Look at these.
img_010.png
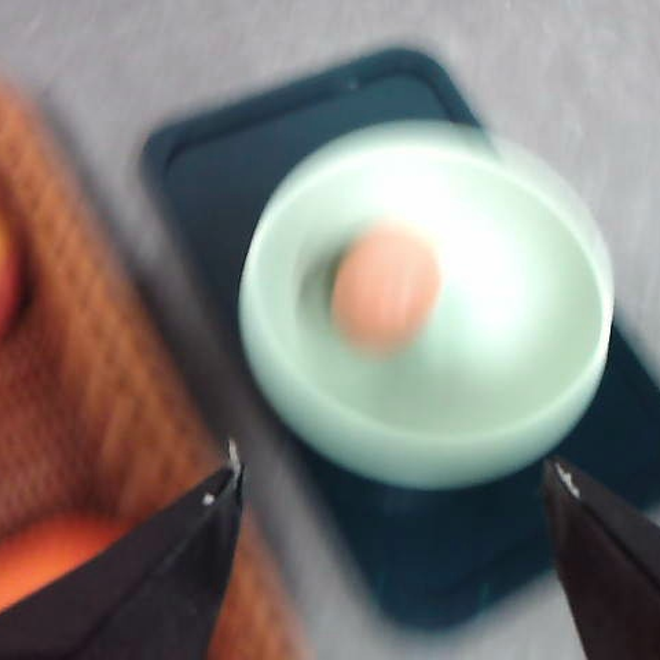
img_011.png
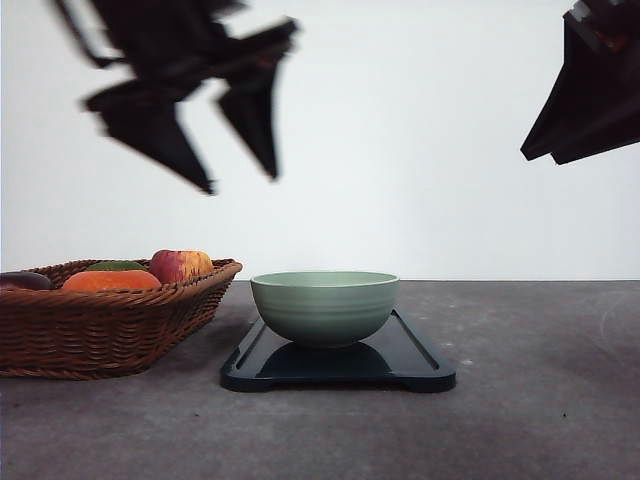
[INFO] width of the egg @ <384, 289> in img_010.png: 4 cm
